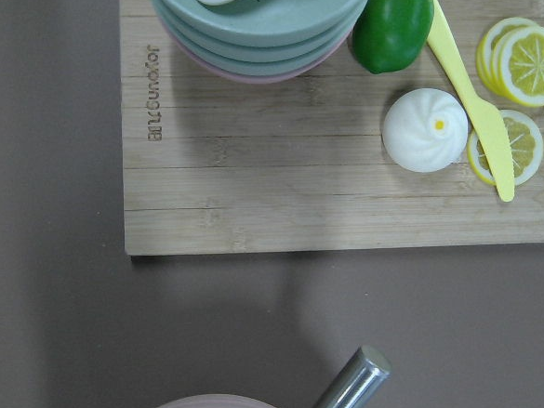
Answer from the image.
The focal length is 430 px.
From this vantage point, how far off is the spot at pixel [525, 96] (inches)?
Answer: 13
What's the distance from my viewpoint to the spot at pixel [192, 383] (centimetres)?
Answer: 33
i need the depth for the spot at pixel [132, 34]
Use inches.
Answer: 12
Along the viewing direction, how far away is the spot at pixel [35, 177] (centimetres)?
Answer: 33
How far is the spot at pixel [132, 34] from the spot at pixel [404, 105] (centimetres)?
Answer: 20
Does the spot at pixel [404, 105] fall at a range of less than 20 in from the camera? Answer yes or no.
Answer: yes
